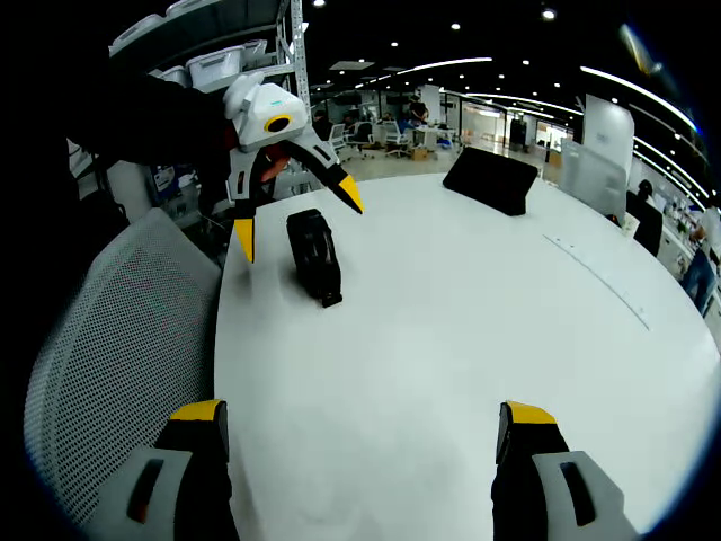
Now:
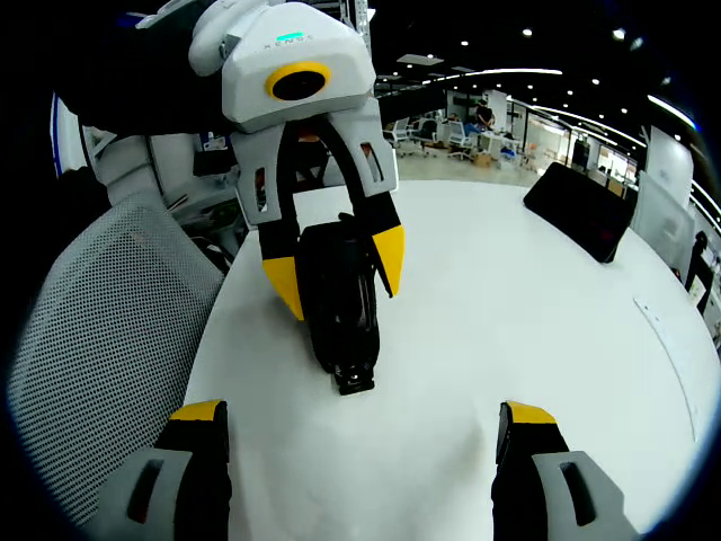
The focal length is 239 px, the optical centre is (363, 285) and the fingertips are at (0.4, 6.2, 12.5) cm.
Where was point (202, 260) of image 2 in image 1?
[204, 264]
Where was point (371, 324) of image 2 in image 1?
[333, 260]
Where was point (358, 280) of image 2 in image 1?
[323, 233]
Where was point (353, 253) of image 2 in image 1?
[317, 221]
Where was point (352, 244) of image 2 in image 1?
[316, 217]
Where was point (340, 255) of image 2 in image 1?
[310, 223]
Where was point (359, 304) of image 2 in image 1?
[325, 246]
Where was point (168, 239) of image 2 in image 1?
[180, 246]
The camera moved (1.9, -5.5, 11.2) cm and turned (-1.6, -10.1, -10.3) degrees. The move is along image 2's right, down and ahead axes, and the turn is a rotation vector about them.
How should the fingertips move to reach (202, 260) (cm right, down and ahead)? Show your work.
In image 1: (204, 264)
Lens distortion: noticeable, but triangulation still works here
Corrected for the turn = (204, 264) rotated by (1.6, 10.1, 10.3) degrees = (264, 237)
Disparity in x = 264 - 202 = 62 px
Pixels from centre = 264 - 363 = -99 px
Depth = (focal length · move right - pixels from centre · move ahead) / disparity = (239 · 1.9 - (-99) · 11.2) / 62 = (454.1 - (-1108.8)) / 62 = 1562.9 / 62 = 25.2 cm
Right of the camera ≈ -20.4 cm
Down from the camera ≈ -3.2 cm
From the fingertips = (right, down, depth) - fingertips = (-20.4, -3.2, 25.2) - (0.4, 6.2, 12.5) = (-20.8, -9.4, 12.7) cm
Between the fingers? no
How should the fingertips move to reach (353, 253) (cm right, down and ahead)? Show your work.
In image 1: (317, 221)
Lens distortion: too large to triangulate
Depth ≈ 13.3 cm
Right of the camera = (x - centre x) · depth / focal length = (353 - 363) · 13.3 / 239 = -0.6 cm
Down from the camera = (y - centre y) · depth / focal length = (253 - 285) · 13.3 / 239 = -1.8 cm
From the fingertips = (right, down, depth) - fingertips = (-0.6, -1.8, 13.3) - (0.4, 6.2, 12.5) = (-1.0, -8.0, 0.8) cm
Between the fingers? no
